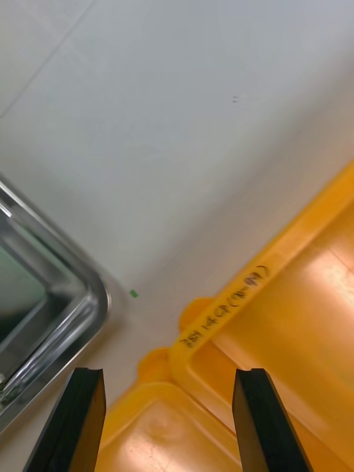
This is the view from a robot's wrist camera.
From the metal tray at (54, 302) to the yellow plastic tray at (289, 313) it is 22 cm.
